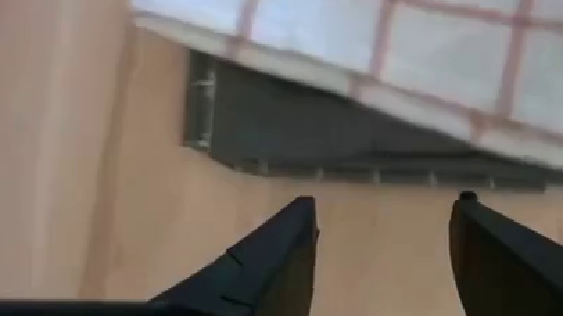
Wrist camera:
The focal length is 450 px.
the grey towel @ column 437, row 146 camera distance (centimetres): 22.3
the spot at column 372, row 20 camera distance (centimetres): 21.2
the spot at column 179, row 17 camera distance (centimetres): 20.5
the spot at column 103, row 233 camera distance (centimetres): 28.8
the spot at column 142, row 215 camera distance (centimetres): 28.4
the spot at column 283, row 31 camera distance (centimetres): 20.3
